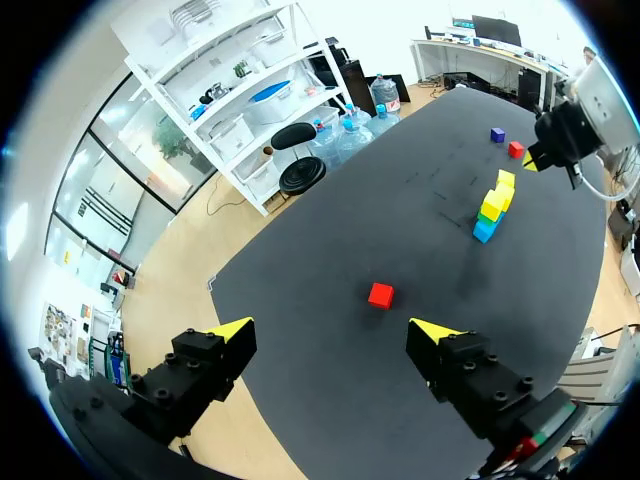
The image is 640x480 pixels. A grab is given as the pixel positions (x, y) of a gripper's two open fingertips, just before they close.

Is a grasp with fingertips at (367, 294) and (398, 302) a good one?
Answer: Yes

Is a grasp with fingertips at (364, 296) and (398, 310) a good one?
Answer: Yes

